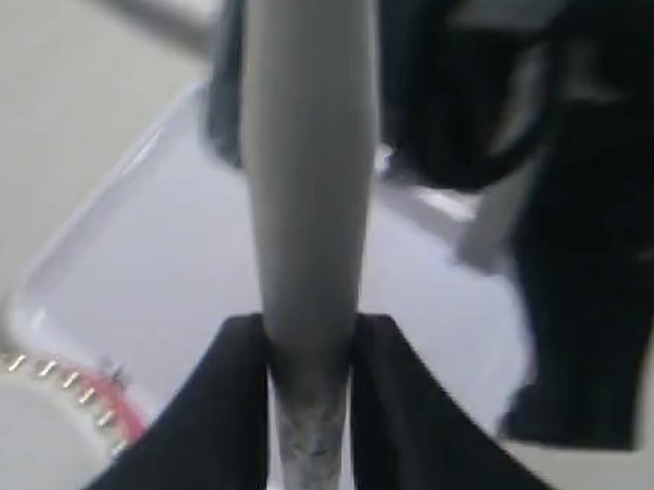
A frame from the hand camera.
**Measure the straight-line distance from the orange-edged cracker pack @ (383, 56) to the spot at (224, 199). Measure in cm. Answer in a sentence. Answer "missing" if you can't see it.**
missing

